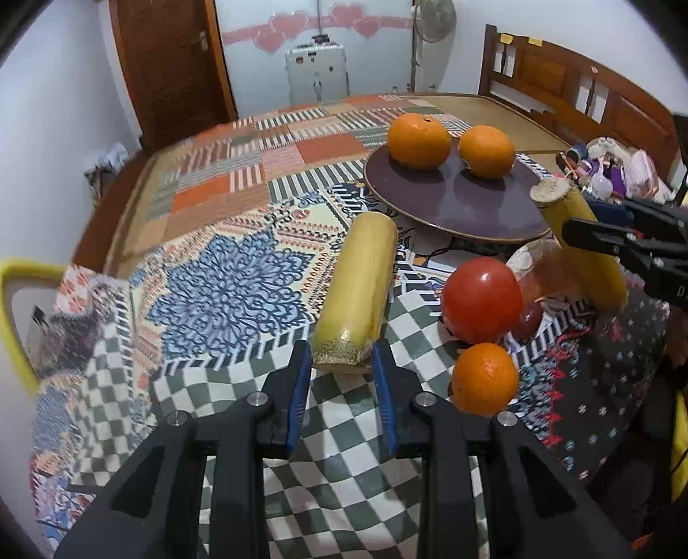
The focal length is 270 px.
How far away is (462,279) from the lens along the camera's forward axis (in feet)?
0.440

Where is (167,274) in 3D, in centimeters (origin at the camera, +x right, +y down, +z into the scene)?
(-16.3, -0.5, 21.2)

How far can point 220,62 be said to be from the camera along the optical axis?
1234mm

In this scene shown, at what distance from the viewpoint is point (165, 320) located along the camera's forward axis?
17.3cm

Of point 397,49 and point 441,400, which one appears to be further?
point 397,49

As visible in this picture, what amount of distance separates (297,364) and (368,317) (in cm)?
4.7

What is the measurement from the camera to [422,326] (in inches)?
6.46

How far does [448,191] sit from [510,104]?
1.563m

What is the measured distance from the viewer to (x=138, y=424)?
0.419 feet

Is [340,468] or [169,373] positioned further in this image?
[169,373]

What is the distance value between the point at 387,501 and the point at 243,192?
662mm

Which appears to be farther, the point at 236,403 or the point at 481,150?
the point at 481,150

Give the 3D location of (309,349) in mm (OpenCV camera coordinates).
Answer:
(-15, 31, 116)

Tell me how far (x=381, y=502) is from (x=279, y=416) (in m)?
0.082

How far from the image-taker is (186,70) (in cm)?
152.1

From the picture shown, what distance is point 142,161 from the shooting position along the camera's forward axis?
813mm

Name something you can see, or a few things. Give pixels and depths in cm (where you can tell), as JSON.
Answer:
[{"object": "red tomato", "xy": [482, 298], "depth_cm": 12.6}, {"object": "small orange", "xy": [484, 378], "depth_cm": 10.6}, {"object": "patchwork cloth", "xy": [237, 285], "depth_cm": 19.9}, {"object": "wooden table", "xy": [489, 107], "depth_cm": 110.1}, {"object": "yellow-edged chair", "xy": [7, 303]}, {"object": "dark purple plate", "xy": [475, 211], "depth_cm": 21.8}]

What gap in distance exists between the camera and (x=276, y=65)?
1432 mm
